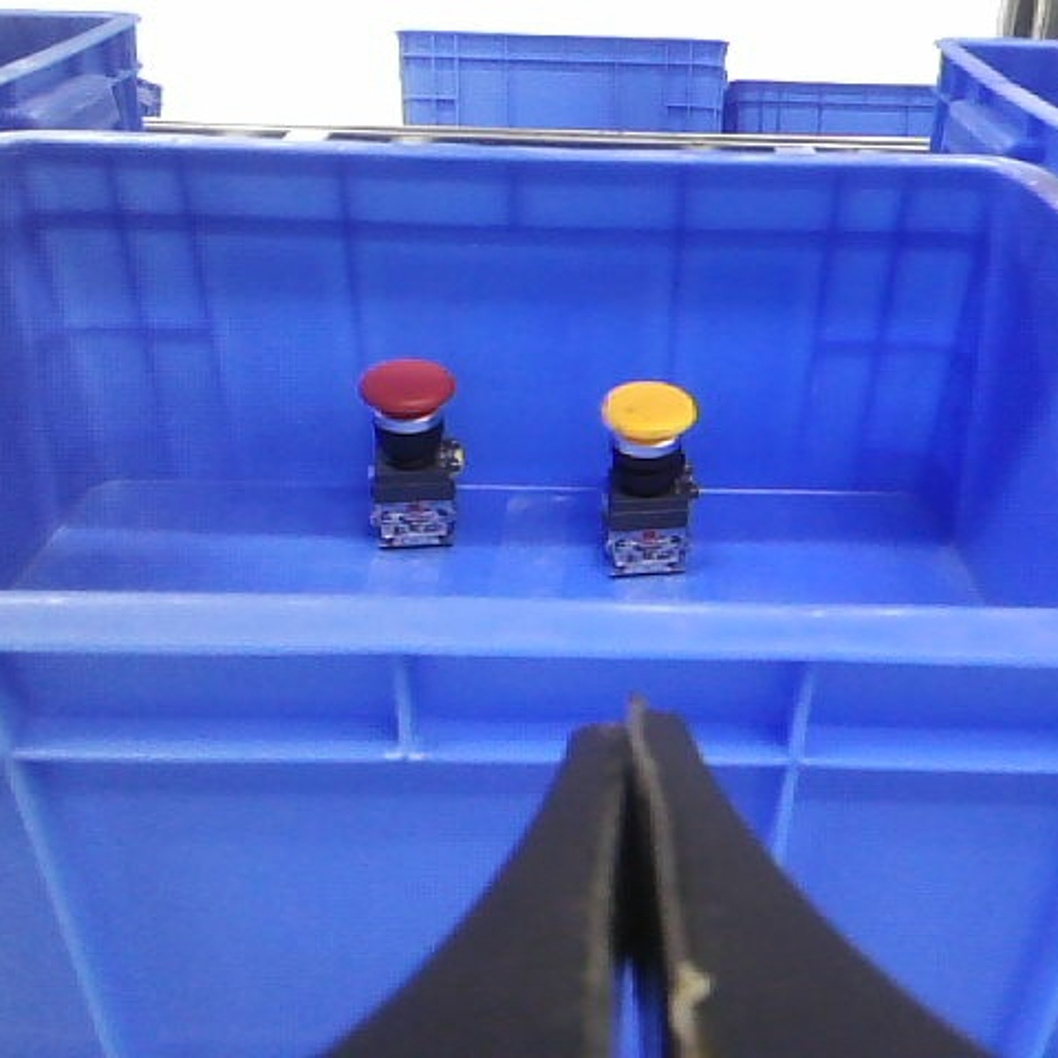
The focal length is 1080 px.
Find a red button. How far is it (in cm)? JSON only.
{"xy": [397, 386], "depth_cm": 44.6}
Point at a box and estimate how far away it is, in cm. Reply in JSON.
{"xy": [461, 78], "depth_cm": 146.1}
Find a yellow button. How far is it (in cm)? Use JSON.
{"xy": [646, 413], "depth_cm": 43.4}
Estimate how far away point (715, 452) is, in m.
0.52
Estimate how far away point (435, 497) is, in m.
0.47
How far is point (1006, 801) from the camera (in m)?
0.20
